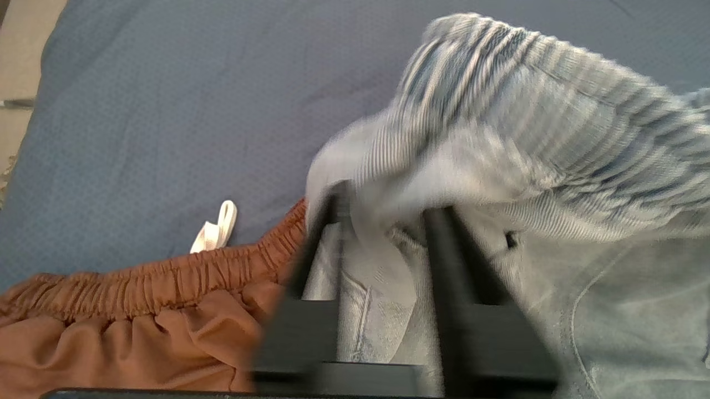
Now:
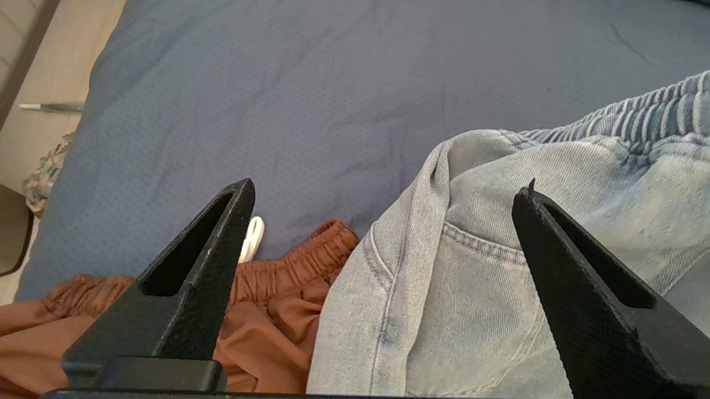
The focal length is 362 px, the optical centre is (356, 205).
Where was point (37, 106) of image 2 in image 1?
[2, 103]
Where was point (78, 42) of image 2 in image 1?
[37, 31]
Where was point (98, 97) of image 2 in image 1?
[50, 84]
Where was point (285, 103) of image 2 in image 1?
[253, 79]
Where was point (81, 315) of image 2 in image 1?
[40, 316]
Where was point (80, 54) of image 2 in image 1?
[41, 44]
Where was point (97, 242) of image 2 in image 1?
[58, 238]
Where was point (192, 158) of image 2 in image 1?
[156, 143]
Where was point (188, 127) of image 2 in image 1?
[150, 111]
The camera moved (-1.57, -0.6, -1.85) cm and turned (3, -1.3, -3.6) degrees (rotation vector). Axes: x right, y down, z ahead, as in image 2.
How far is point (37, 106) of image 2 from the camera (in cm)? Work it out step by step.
In image 1: (2, 103)
Lens distortion: small
With the camera's turn undone = (2, 103) rotated by (-3, 1.3, 3.6) degrees = (29, 104)
Disparity in x = 29 - 37 = -8 px, too small to triangulate
Depth ≈ 117.9 cm
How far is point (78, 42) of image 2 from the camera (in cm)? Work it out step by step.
In image 1: (37, 31)
Lens distortion: small
With the camera's turn undone = (37, 31) rotated by (-3, 1.3, 3.6) degrees = (69, 38)
Disparity in x = 69 - 78 = -9 px, too small to triangulate
Depth ≈ 132.2 cm
